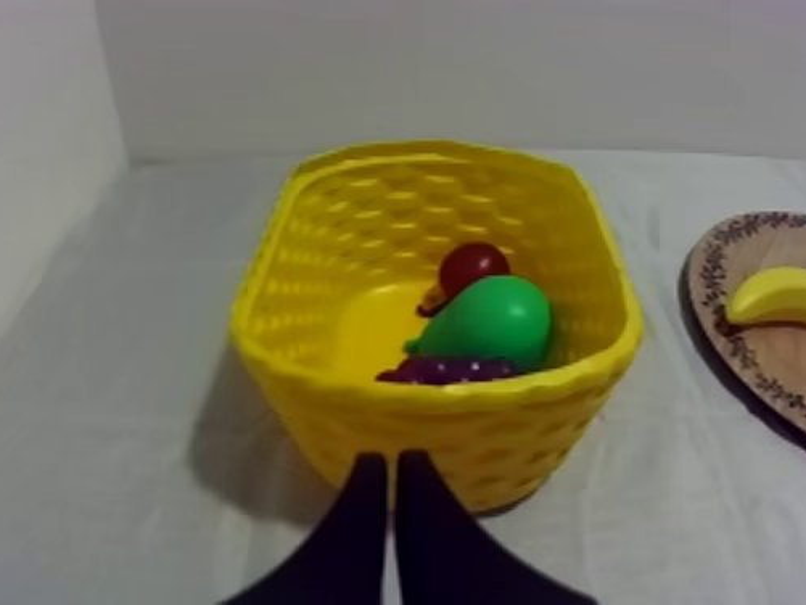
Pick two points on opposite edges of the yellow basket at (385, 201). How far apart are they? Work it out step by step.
Physical size ≈ 18.1 cm
Edges: (243, 285), (633, 356)
Apparent size = √((633 − 243)² + (356 − 285)²) = 396 px
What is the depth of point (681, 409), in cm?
33.3
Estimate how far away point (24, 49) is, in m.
0.460
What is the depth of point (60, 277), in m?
0.502
